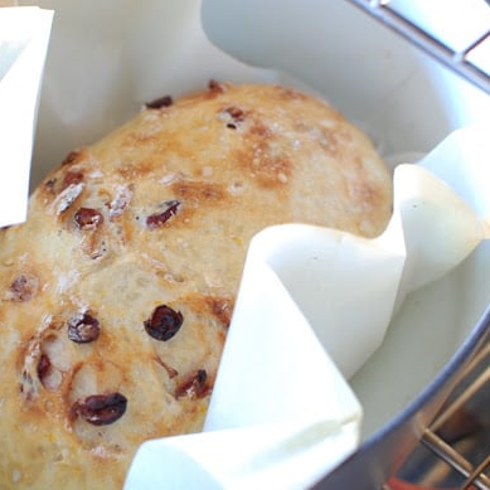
[INFO] object width the dried cranberry at (101, 408): 0.9 cm
[INFO] the dried cranberry at (101, 408) end-to-end length: 1.5 cm
[INFO] the dried cranberry at (101, 408) distance from viewpoint: 40.9 cm
